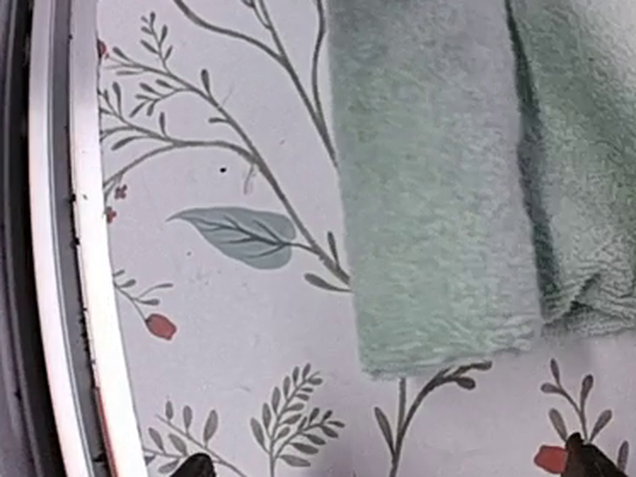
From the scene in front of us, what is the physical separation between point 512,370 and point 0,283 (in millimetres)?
155

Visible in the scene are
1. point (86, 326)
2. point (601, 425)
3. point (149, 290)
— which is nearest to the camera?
point (601, 425)

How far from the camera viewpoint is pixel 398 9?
0.375 feet

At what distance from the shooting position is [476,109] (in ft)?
0.355

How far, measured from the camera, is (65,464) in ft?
0.526

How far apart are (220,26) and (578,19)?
0.328 ft

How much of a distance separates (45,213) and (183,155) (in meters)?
0.059

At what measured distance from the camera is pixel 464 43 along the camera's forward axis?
0.112m

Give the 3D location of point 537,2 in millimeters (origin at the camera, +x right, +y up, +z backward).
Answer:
(56, 61, -133)

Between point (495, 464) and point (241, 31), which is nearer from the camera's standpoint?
point (495, 464)

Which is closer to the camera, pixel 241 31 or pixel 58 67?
pixel 241 31

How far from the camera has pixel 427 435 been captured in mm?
133

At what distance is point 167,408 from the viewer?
142 mm

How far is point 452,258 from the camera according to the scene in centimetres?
9.8

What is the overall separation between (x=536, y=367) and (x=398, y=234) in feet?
0.189

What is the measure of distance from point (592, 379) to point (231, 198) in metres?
0.102

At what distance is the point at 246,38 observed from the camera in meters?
0.158

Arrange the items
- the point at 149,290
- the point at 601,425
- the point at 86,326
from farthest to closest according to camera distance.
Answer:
the point at 86,326 → the point at 149,290 → the point at 601,425

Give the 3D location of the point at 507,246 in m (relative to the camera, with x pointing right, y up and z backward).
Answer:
(0.033, -0.002, -0.099)

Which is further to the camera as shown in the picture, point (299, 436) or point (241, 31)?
point (241, 31)

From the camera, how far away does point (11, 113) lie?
188mm

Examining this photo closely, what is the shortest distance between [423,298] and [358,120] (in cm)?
3.8

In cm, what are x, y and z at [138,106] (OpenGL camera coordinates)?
(-5.2, 3.7, -15.9)
